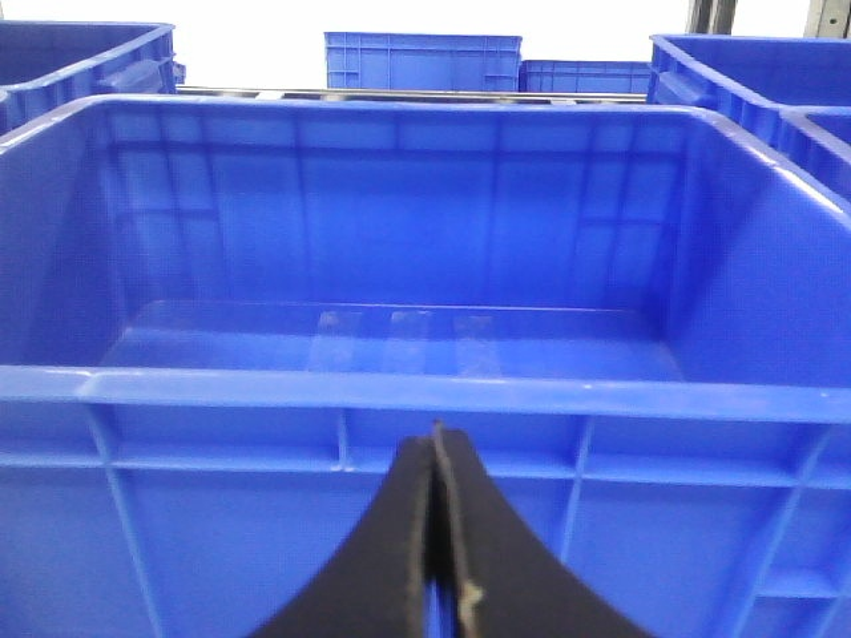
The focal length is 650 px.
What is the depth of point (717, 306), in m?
0.405
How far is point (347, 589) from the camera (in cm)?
7.0
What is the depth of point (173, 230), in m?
0.487
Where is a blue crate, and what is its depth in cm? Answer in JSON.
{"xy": [364, 60], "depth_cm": 143.9}
